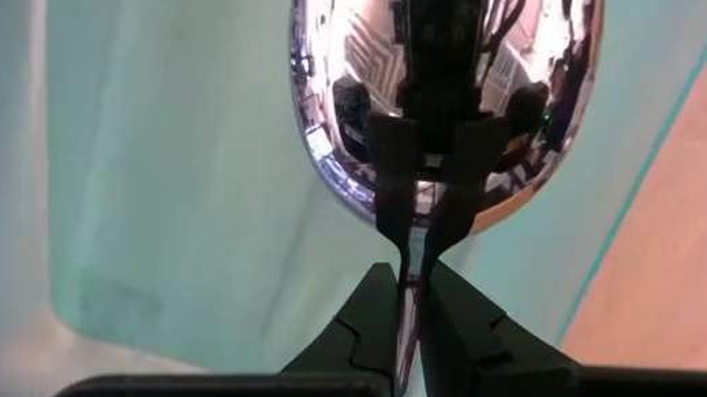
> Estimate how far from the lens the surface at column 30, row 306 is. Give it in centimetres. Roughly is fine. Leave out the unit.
20
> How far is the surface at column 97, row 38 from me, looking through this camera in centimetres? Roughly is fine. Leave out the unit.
16
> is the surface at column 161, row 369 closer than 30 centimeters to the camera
yes
